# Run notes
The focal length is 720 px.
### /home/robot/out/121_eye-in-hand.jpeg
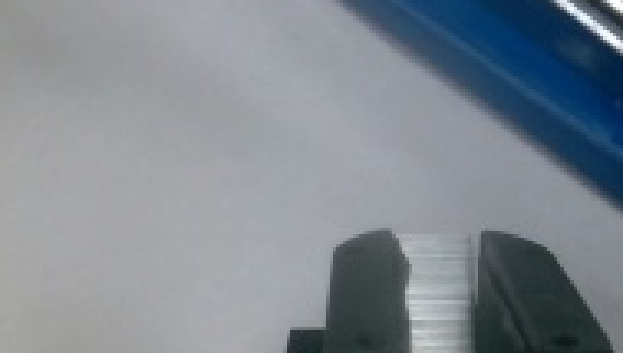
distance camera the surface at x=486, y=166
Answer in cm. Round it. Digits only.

14

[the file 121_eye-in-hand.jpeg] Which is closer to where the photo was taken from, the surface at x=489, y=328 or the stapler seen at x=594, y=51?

surface at x=489, y=328

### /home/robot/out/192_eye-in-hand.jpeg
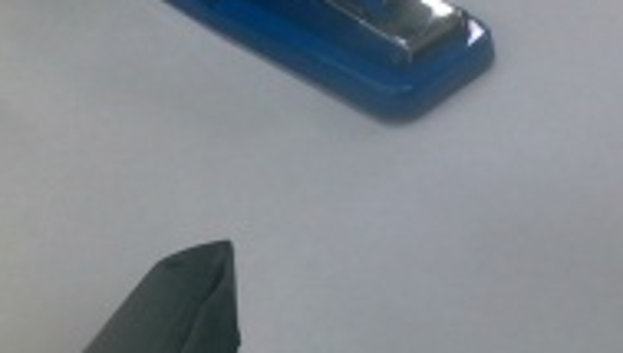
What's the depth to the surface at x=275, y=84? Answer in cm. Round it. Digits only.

23

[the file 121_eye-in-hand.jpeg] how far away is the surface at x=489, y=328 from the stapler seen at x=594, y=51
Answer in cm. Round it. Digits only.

8

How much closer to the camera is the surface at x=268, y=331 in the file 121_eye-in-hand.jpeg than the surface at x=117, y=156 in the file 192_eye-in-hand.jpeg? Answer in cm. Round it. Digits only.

9

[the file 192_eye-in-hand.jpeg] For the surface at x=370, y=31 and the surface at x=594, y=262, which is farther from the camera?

surface at x=370, y=31

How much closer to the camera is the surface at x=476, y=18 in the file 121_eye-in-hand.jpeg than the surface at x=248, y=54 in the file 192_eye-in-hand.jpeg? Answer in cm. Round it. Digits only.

9

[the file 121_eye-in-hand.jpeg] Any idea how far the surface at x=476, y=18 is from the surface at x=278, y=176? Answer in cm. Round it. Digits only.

5

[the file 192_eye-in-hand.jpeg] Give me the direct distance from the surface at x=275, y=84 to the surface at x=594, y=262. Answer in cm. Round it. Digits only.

11

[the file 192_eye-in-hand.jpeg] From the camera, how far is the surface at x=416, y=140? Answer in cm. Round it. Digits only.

21

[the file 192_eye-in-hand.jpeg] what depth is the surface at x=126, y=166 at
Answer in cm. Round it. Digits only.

21

